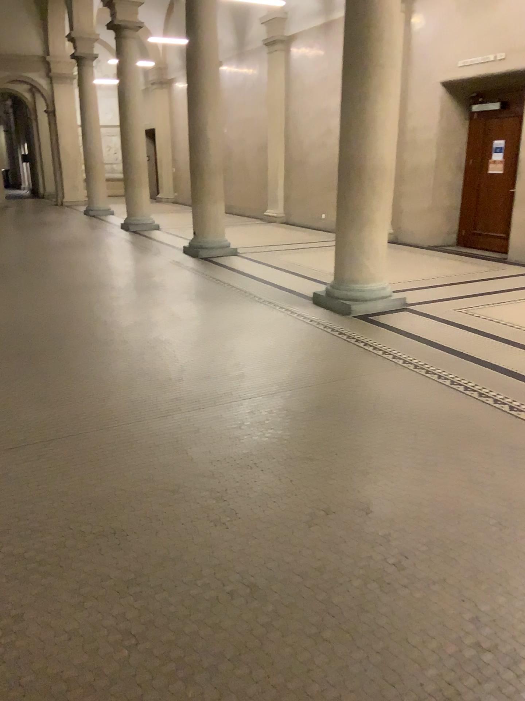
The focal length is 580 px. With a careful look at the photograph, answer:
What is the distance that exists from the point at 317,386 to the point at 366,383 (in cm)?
35

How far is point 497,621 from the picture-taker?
1970 mm

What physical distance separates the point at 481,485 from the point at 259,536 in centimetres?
113

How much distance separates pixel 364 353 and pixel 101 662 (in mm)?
3267

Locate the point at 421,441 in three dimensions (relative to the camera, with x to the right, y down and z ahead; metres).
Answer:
(0.89, 0.54, 3.23)

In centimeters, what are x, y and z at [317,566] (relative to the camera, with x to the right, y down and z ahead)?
(21, 86, 223)

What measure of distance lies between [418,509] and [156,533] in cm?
116

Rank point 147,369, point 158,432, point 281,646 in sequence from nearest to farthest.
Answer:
point 281,646 < point 158,432 < point 147,369

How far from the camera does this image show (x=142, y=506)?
2.62 m

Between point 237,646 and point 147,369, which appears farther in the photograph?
point 147,369

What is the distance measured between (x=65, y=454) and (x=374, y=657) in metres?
1.92

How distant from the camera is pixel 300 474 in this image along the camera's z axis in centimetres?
289

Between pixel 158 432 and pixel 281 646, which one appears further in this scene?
pixel 158 432

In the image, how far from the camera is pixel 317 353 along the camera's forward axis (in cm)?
464

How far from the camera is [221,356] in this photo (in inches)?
179

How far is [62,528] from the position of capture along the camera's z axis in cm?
246

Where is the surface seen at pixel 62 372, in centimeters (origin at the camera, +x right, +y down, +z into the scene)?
(-143, 21, 418)

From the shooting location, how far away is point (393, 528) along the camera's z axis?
8.07 ft

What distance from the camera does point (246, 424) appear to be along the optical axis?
3430 mm

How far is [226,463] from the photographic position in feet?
9.84

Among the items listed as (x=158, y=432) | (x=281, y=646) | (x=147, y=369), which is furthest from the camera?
(x=147, y=369)

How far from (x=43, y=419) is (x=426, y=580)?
7.78ft
